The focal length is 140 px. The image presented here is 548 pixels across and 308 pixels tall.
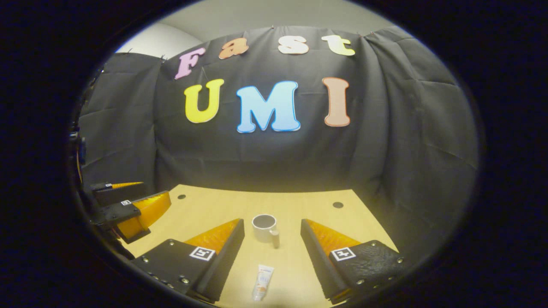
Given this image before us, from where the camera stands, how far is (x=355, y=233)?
0.401 m

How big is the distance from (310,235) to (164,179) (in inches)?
44.21

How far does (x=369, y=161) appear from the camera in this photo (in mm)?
688

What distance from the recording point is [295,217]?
55.0 centimetres

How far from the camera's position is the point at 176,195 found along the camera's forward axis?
0.717m

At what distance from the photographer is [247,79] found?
637 mm

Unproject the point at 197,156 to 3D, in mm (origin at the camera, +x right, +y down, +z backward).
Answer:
(-489, -82, -851)

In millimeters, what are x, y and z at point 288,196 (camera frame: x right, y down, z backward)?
(96, 170, -713)

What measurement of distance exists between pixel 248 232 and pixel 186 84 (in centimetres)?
107.4

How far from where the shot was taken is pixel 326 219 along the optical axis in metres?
0.514

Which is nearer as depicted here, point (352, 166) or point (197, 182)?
point (352, 166)

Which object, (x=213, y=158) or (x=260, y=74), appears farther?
(x=213, y=158)

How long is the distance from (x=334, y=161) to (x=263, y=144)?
16.15 inches

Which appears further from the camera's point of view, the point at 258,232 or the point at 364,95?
the point at 364,95

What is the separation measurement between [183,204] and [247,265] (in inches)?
20.08

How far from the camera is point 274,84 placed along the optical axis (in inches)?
24.50

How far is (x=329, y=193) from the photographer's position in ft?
2.344
